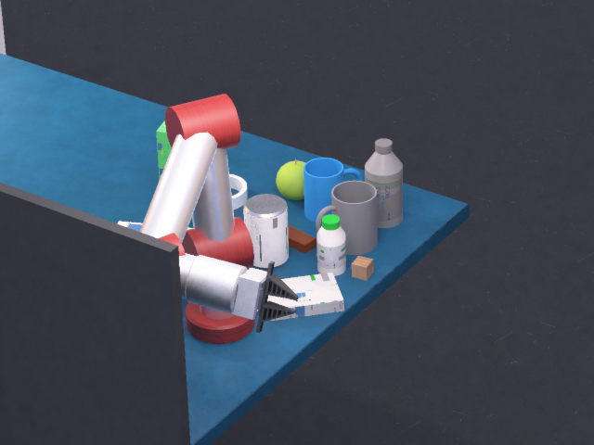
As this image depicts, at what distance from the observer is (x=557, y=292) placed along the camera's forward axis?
5.58m

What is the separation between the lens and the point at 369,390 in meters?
5.26

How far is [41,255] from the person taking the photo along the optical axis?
3.58 meters

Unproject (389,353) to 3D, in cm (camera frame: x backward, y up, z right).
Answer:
(-538.2, -29.8, 20.9)

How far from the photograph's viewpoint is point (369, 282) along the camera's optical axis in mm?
4013

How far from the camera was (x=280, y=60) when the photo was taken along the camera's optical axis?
658.3 cm

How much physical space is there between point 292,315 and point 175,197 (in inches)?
15.32

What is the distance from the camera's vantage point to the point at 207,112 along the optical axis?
3.71 m

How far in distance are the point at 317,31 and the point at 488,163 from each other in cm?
86.4

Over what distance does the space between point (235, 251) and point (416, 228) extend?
46.9 centimetres

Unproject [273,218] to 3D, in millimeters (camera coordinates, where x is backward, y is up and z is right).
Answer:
(-4000, 7, -40)

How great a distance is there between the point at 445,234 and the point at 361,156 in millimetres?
1969

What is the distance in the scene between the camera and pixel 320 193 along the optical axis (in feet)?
13.59

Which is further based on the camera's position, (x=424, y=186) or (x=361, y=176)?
(x=424, y=186)

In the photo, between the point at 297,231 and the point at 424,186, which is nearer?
the point at 297,231

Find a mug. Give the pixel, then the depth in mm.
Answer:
(322,184), 4132 mm

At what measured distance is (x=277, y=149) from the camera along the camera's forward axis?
4.40 meters

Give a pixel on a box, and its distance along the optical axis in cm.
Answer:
(312, 296), 394.1 cm

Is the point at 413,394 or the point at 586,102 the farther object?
the point at 586,102
